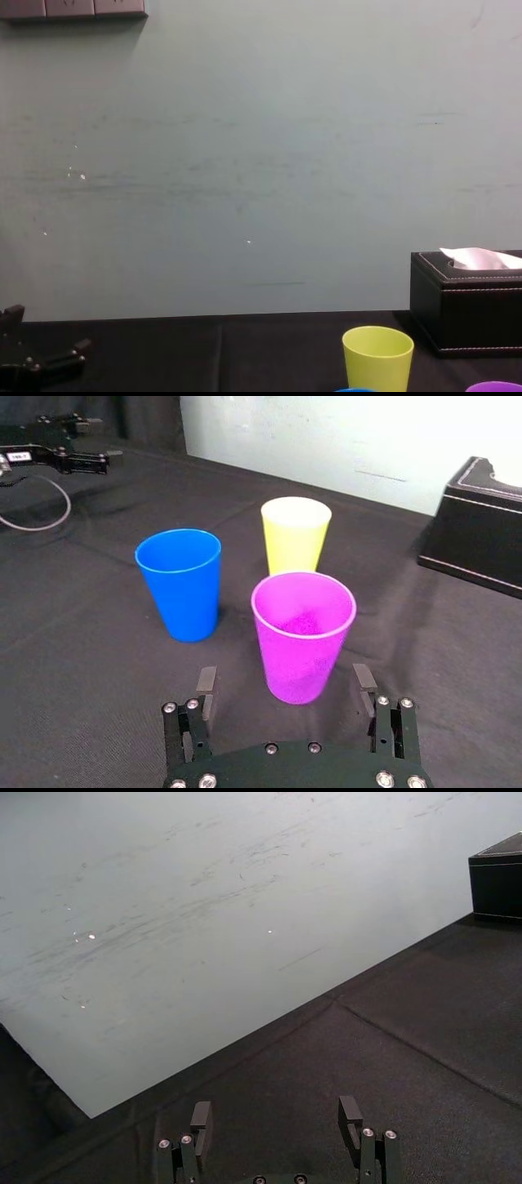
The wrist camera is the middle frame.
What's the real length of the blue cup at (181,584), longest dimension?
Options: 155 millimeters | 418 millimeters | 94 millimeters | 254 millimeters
94 millimeters
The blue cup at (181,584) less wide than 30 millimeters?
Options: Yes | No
No
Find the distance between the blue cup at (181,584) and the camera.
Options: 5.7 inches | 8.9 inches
8.9 inches
